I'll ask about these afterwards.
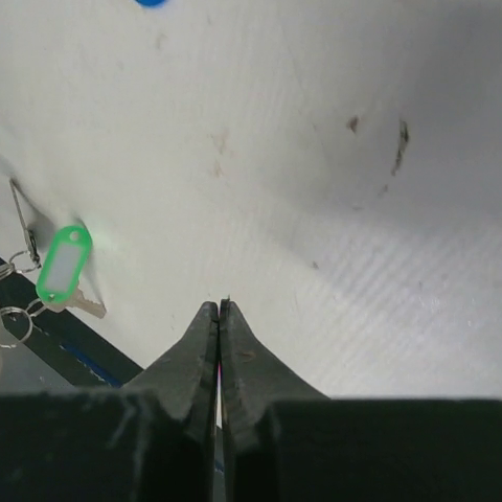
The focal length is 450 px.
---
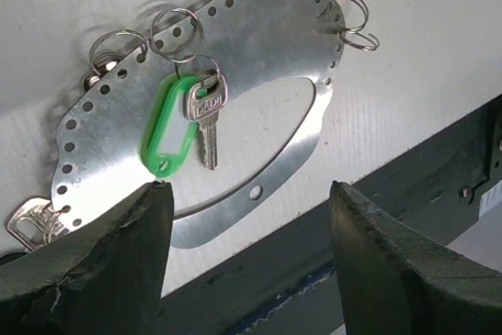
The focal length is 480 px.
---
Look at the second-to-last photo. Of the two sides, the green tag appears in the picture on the left.
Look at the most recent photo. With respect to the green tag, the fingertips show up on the right side of the frame.
